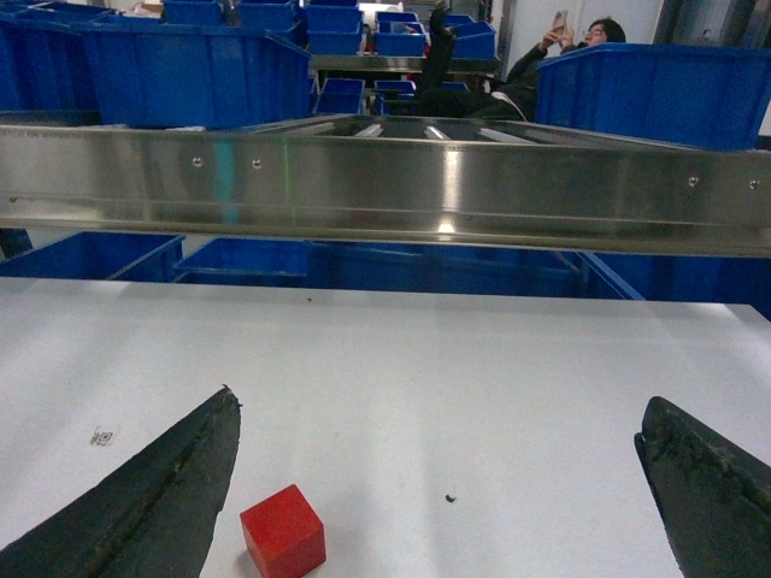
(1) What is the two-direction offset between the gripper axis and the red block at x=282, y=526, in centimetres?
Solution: 7 centimetres left, 17 centimetres down
